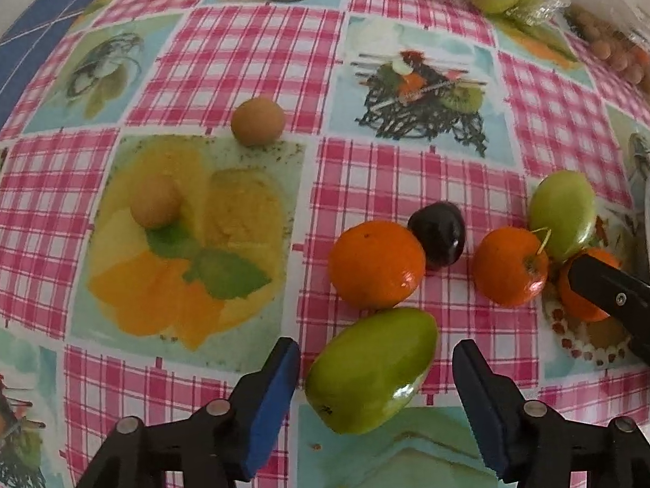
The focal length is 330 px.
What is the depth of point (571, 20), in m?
0.29
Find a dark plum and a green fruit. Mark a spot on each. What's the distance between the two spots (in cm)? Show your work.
Dark plum: pixel (436, 225), depth ≈ 13.4 cm
Green fruit: pixel (374, 364), depth ≈ 10.3 cm
Gap in the image plane ≈ 5.5 cm
Depth gap = 13.4 - 10.3 = 3.1 cm
Straight-line distance = √(gap in the image plane² + depth gap²) = √(5.5² + 3.1²) = 6.3 cm
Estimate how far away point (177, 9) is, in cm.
17.1
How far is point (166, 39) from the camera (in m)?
0.16
